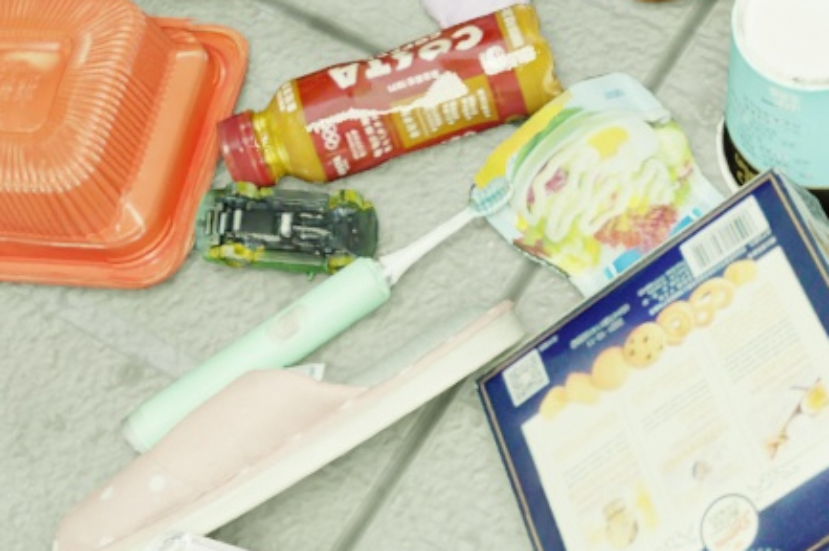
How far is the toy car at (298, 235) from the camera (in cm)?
89.2
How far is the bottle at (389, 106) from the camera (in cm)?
90.9
